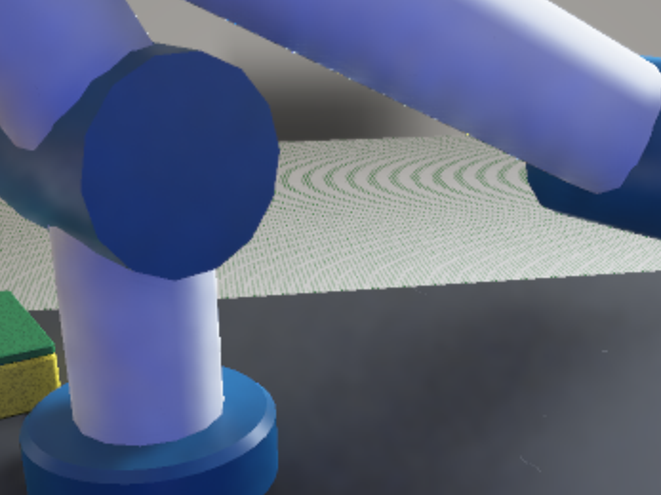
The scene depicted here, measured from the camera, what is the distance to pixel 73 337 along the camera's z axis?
1.316 feet

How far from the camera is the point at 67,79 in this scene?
0.35 meters

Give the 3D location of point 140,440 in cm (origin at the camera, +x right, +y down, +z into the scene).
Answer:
(-7.9, 8.0, 40.5)

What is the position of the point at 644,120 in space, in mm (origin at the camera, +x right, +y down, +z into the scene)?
(138, -55, 428)

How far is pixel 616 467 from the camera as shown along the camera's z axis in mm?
446

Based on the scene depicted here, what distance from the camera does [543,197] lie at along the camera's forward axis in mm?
494

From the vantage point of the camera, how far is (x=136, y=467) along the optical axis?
38.9cm

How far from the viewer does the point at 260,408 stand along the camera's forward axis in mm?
435

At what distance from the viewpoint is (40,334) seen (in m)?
0.52

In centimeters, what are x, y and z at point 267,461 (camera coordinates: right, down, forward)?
(-2.8, 9.4, 42.4)

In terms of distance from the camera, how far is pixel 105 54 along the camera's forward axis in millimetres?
351

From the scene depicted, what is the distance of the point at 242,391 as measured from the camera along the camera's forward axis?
0.45m
